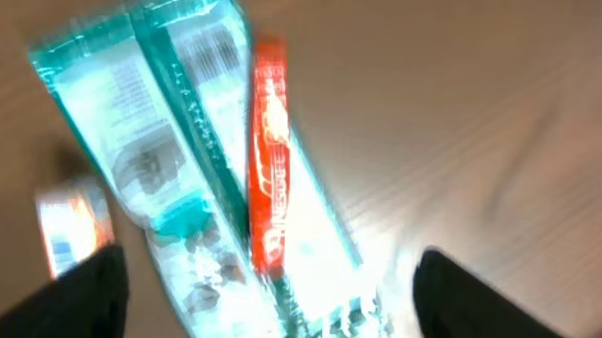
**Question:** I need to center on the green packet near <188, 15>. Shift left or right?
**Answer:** left

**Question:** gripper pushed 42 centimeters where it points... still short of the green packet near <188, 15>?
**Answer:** no

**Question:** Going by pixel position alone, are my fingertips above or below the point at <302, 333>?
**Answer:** above

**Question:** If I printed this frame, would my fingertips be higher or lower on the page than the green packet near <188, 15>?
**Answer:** lower

